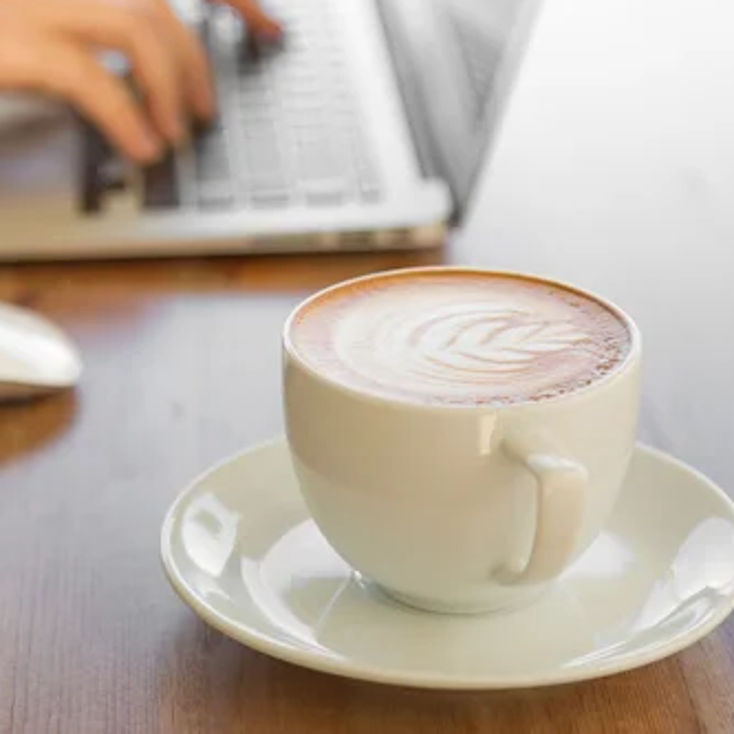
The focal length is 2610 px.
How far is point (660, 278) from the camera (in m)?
0.91
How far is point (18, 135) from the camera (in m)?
1.06
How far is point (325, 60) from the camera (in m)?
1.12
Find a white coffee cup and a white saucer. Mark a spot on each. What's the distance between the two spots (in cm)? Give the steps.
White coffee cup: at (459, 472), depth ≈ 63.9 cm
White saucer: at (400, 644), depth ≈ 66.4 cm
Gap across the image ≈ 4.7 cm
Depth gap = 66.4 - 63.9 = 2.5 cm
Total distance = sqrt(gap across the image^2 + depth gap^2) = sqrt(4.7^2 + 2.5^2) = 5.3 cm
